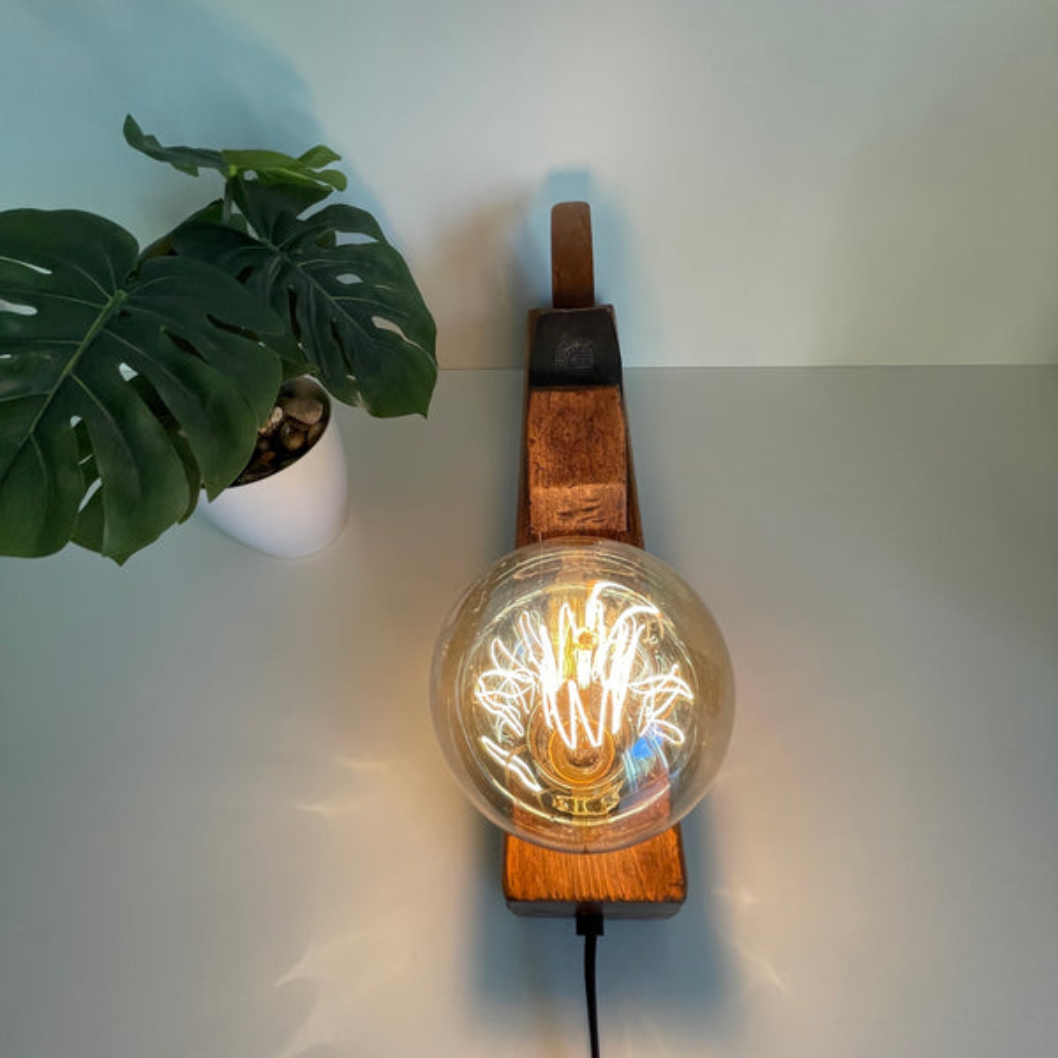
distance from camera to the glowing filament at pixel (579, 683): 33.0 cm
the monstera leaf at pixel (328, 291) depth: 35.3 cm
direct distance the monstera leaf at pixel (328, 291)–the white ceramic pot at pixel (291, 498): 10.2 cm
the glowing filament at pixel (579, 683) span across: 8.0 cm
